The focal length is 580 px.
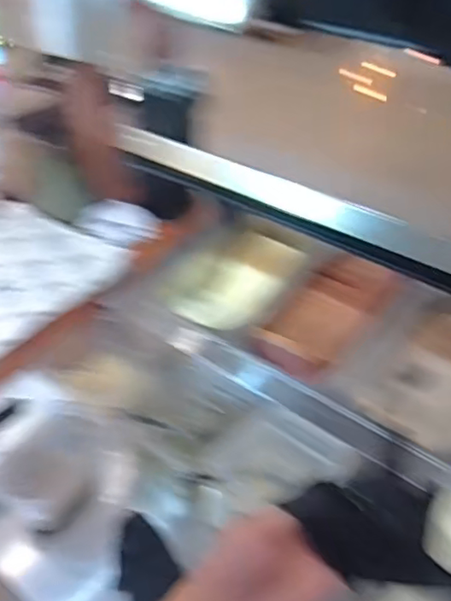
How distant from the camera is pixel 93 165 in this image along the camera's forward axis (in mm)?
1147

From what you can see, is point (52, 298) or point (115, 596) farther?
point (52, 298)

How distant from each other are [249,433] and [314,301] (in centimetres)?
26.5

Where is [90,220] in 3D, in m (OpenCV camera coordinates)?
(-0.260, -0.151, 1.099)

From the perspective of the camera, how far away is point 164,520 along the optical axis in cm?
79.9

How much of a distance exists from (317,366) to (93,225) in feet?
1.644

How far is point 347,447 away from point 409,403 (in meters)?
0.154

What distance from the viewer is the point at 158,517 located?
802mm

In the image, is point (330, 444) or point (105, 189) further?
point (105, 189)

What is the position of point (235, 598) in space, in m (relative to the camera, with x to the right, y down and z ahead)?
(0.007, 0.209, 0.390)

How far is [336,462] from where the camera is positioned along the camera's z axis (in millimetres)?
757

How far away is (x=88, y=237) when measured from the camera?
1059mm

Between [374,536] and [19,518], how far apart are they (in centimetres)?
47.2

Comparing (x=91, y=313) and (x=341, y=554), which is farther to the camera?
(x=91, y=313)

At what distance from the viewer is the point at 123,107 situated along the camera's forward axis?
1.063 m

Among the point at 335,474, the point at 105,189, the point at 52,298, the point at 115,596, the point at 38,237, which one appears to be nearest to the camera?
the point at 115,596

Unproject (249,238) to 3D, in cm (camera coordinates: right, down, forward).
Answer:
(4.1, -11.5, 114.8)

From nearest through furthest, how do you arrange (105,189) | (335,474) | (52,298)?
(335,474), (52,298), (105,189)

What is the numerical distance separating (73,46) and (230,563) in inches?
35.64

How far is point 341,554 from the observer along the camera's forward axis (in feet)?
1.399

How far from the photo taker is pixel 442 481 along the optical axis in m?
0.707

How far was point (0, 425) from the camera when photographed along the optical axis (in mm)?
780

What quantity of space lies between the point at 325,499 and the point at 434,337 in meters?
0.639
